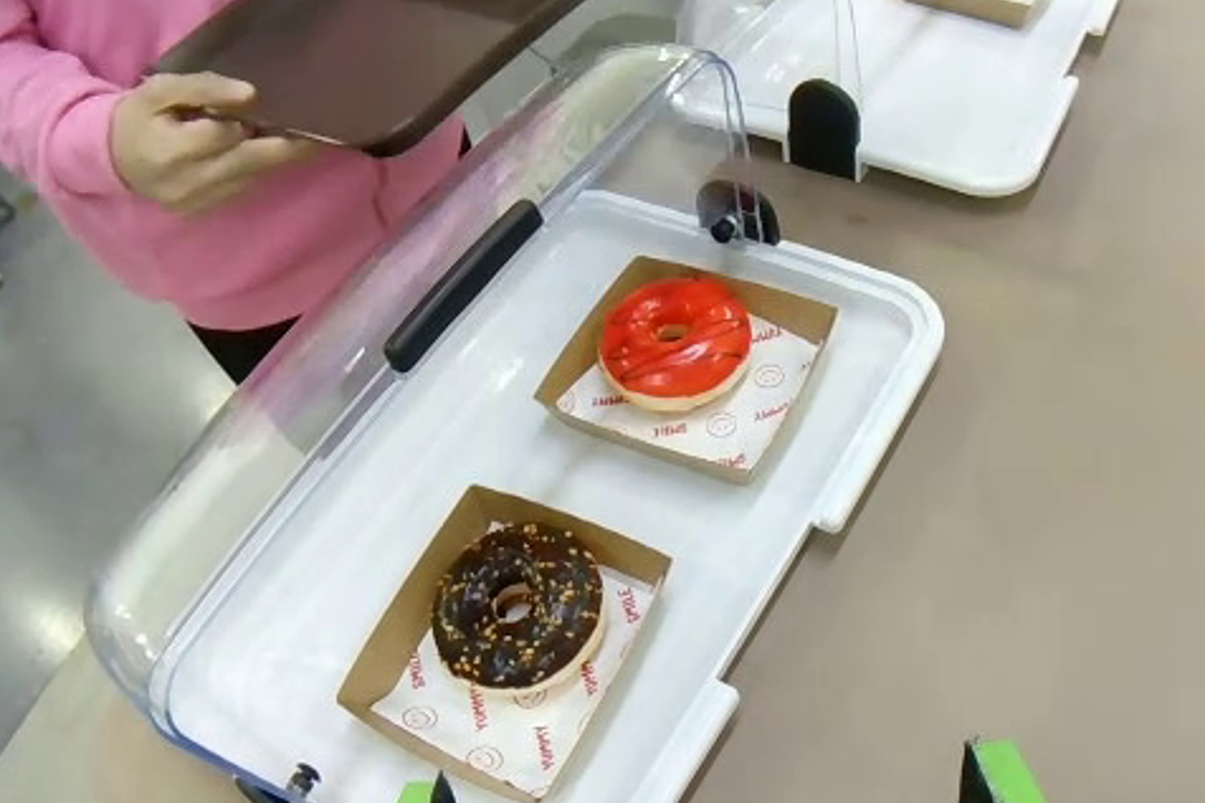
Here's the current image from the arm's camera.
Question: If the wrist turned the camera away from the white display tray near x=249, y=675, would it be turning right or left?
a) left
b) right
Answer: b

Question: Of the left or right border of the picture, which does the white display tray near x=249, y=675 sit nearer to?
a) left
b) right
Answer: a

